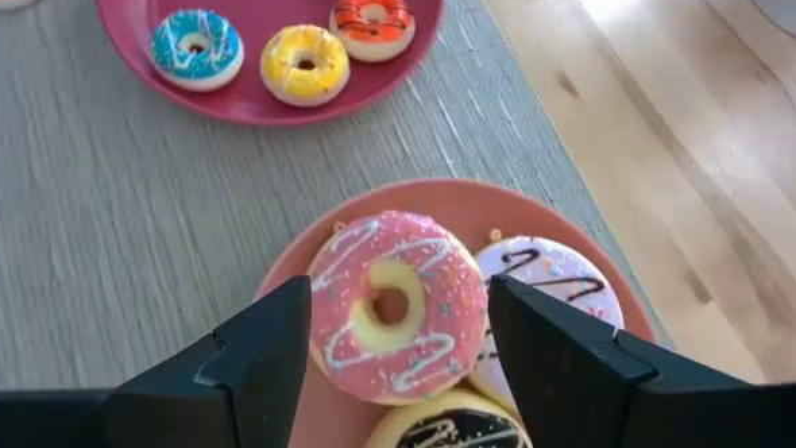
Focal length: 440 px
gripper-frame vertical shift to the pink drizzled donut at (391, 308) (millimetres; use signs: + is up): -46
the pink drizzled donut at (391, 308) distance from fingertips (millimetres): 87
